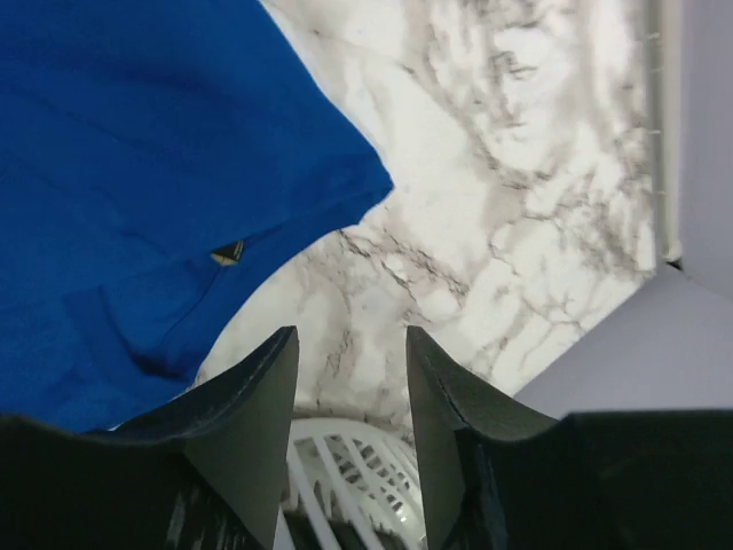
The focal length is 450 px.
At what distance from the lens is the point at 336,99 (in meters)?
0.222

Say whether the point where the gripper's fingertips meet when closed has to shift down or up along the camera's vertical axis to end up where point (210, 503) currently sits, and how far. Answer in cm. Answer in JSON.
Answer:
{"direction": "down", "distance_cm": 1.7}

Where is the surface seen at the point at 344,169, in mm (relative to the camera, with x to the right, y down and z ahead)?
(-13, -56, 234)

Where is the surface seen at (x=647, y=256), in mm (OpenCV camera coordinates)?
(271, -21, 435)

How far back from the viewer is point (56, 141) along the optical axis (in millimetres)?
175

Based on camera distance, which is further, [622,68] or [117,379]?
[622,68]

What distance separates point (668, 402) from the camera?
1.420 feet

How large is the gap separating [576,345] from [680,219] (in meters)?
0.160

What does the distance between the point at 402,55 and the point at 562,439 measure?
22.5 cm

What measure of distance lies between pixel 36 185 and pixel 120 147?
36 millimetres

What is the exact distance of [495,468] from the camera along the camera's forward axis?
5.2 centimetres

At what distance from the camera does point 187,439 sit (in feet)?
0.209

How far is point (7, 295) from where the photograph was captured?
194 mm

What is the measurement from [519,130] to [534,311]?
0.171 meters

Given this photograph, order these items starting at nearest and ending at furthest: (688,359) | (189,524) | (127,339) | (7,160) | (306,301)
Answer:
(189,524)
(7,160)
(127,339)
(306,301)
(688,359)

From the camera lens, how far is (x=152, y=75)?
0.179 m

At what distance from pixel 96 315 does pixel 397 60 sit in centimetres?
19.5

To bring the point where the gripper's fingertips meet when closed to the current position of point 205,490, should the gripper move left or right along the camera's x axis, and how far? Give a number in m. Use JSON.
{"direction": "left", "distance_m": 0.020}

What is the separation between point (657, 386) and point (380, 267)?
13.51 inches

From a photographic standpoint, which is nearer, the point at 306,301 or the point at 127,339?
the point at 127,339

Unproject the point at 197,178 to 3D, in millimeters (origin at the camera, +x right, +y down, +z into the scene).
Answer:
(-79, -45, 205)

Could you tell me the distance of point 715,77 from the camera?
319mm

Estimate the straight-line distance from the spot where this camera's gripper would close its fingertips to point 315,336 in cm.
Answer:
14.8

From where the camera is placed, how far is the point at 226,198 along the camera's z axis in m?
0.215

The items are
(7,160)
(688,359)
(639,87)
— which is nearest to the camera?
(7,160)

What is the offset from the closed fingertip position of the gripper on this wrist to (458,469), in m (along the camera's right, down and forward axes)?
(0.020, 0.011, -0.078)

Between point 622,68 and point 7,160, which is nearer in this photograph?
point 7,160
